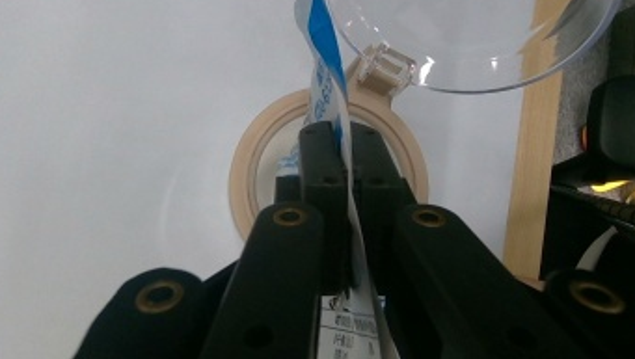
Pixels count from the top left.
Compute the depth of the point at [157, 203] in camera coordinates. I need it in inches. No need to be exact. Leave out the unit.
9
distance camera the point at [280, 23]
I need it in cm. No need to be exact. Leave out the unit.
26
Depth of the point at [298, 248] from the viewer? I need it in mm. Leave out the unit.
70
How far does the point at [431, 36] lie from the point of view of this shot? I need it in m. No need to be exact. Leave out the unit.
0.28
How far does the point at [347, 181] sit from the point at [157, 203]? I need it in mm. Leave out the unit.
171
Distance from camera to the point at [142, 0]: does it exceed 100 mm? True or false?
true
